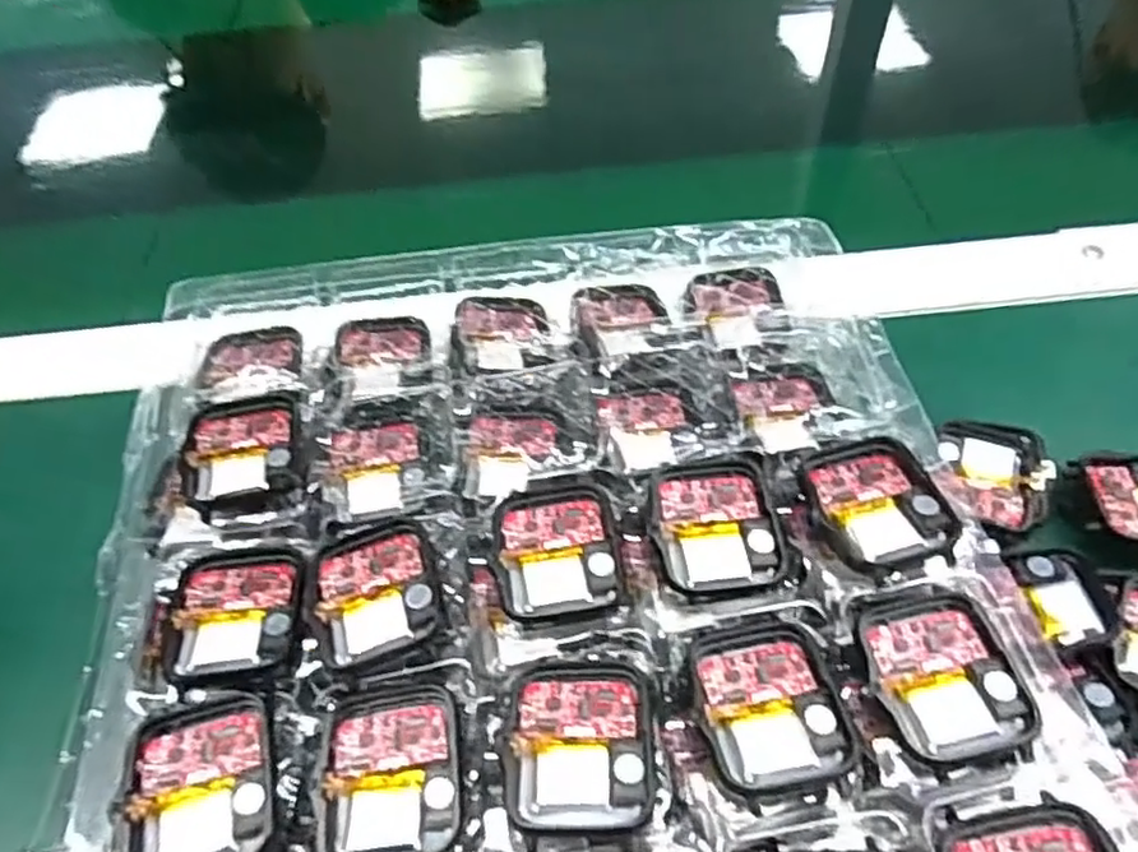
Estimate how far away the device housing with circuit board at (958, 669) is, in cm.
21.3
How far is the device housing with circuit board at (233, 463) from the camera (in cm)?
27.0
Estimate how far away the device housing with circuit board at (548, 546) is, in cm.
24.6
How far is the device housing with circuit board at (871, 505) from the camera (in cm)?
23.9
